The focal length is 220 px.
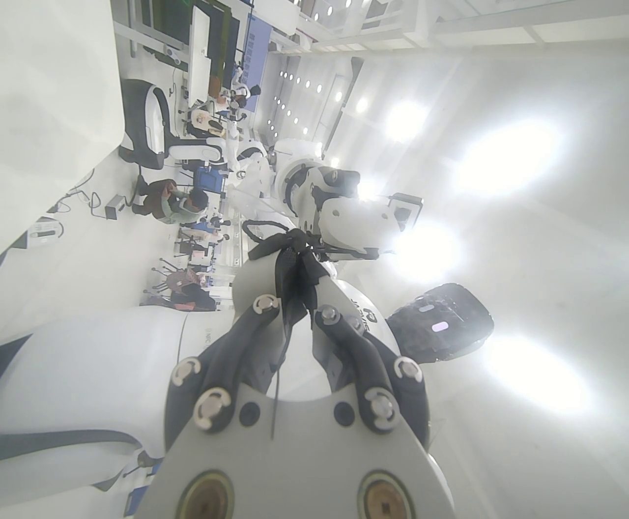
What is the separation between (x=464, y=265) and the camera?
4740 millimetres

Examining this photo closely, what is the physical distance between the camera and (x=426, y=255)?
5274mm

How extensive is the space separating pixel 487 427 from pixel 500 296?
249.7cm

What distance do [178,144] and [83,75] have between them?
221.1cm

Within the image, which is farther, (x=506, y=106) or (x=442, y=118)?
(x=442, y=118)

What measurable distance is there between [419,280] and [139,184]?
571.1 centimetres

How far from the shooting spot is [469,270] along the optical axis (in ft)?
15.354

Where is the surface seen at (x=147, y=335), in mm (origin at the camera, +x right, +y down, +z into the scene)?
(-239, 120, 338)

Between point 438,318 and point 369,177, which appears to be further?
point 369,177

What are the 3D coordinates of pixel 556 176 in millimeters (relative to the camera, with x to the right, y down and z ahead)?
(4230, -1359, 3654)

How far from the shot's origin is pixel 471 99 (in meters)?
4.544

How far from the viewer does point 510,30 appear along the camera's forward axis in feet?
11.844

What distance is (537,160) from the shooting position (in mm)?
3825

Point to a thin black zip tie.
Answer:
(276,392)

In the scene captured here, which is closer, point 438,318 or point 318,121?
point 438,318

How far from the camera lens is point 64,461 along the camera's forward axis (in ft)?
0.843

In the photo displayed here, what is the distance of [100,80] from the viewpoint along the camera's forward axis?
44.2 cm

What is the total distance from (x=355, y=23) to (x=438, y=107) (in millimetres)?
3458
